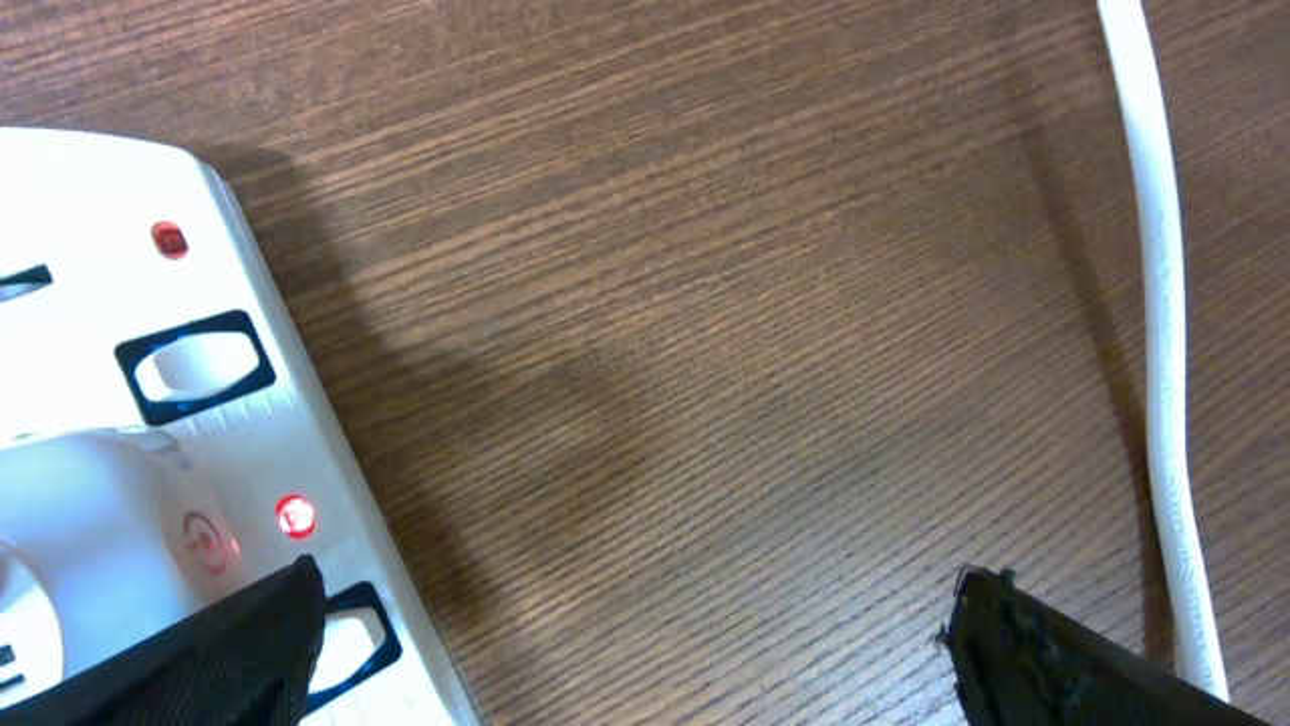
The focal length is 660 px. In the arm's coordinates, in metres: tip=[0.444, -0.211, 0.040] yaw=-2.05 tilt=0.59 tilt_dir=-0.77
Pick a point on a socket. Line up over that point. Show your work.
Socket: pixel (121, 406)
Spot straight below the gripper: (596, 551)
Offset right in the picture: about -0.084 m
Offset up in the picture: about 0.029 m
Picture right, in the arm's axes = (cos(yaw), sin(yaw)) = (cos(-2.05), sin(-2.05)) = (-0.461, -0.887)
Picture up, in the arm's axes = (-sin(yaw), cos(yaw)) = (0.887, -0.461)
Move = offset right * picture right + offset up * picture up = -0.084 * (-0.461, -0.887) + 0.029 * (0.887, -0.461) = (0.064, 0.061) m
New position = tip + move = (0.444, -0.211) + (0.064, 0.061) = (0.508, -0.150) m
Length of the move = sqrt(0.064^2 + 0.061^2) = 0.088 m
Lined up before the move (within 0.02 m)? 0.088 >= 0.02, so no
